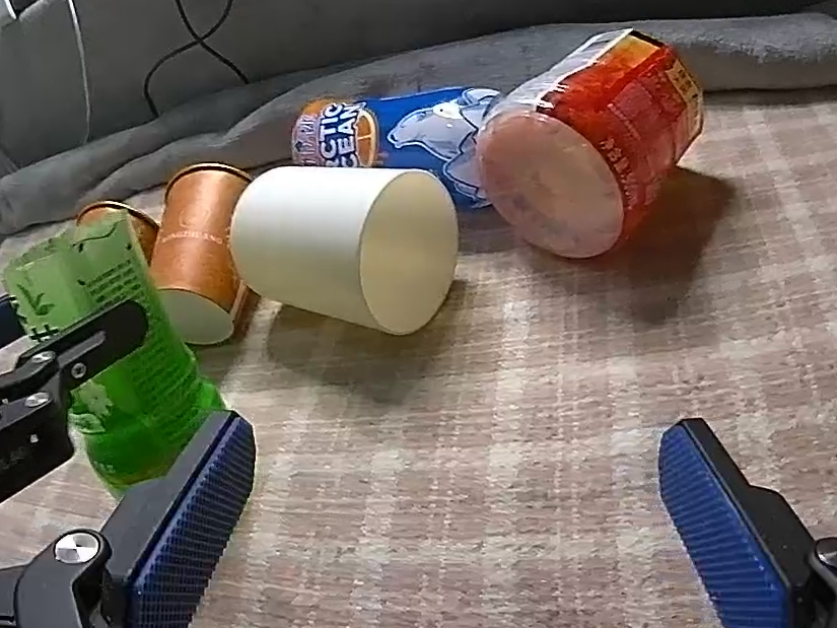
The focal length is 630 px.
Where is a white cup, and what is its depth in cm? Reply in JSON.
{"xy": [342, 242], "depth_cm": 24.8}
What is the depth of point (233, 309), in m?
0.31
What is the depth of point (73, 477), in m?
0.27
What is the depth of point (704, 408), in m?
0.21
